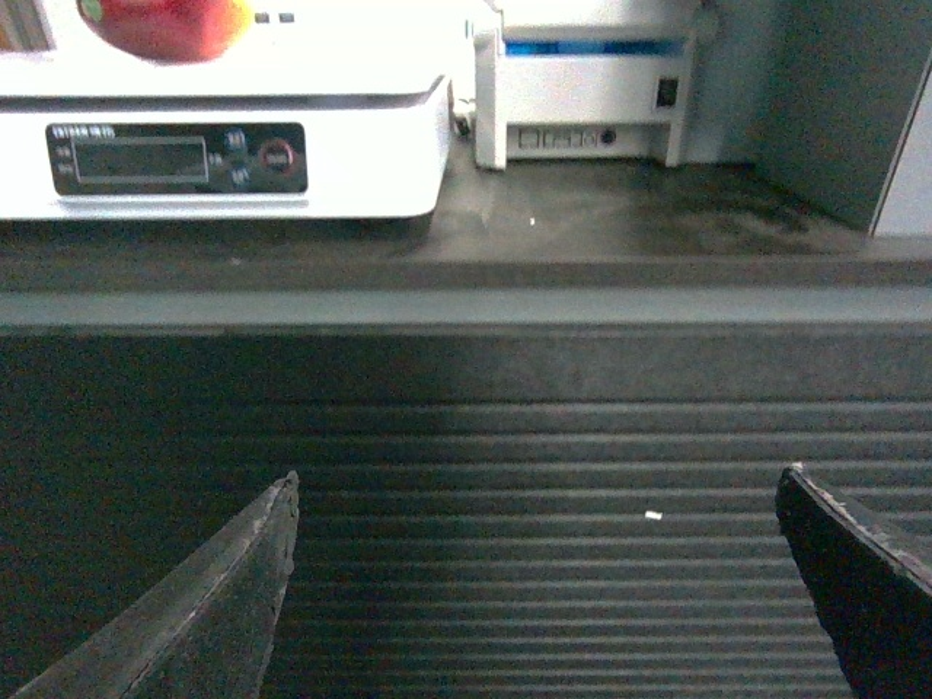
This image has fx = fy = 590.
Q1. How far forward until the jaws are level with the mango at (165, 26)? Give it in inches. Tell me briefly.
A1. Approx. 11.3 inches.

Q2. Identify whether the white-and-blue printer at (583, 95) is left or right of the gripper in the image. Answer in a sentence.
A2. Pretty sure it's right.

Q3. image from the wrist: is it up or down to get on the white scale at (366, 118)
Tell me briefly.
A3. Direction: up.

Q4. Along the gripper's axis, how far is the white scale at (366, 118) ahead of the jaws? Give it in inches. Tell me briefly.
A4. 9.4 inches ahead.

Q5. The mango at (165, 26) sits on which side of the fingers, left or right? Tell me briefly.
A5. Left, I think.

